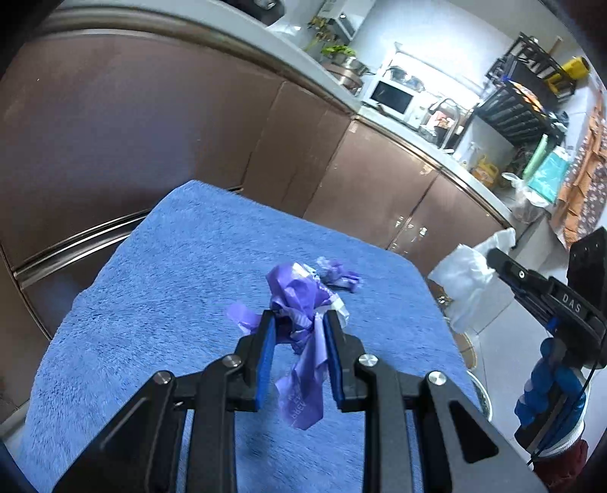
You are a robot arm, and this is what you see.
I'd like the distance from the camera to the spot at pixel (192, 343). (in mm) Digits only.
196
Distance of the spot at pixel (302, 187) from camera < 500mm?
no
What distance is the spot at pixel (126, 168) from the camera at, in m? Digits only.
0.265
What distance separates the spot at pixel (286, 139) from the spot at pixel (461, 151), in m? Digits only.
1.233
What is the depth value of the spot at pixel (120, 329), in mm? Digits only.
164
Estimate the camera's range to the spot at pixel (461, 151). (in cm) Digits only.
111.8
